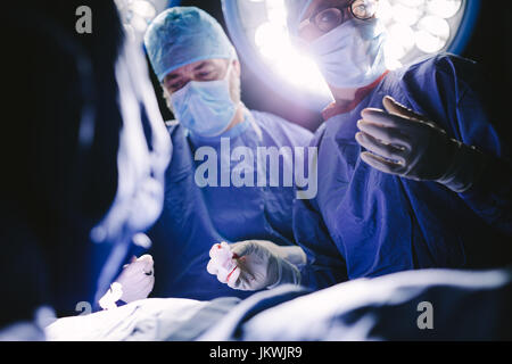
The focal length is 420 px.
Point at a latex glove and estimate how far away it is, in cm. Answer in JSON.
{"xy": [416, 148], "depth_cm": 73.4}
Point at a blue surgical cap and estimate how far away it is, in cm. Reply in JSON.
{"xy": [184, 40], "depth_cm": 105.7}
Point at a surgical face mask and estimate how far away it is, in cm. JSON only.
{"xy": [352, 54], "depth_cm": 88.4}
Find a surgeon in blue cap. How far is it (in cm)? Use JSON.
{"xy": [213, 157], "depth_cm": 110.1}
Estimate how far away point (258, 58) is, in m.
1.10
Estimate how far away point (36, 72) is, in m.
0.84
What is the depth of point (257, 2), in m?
1.09
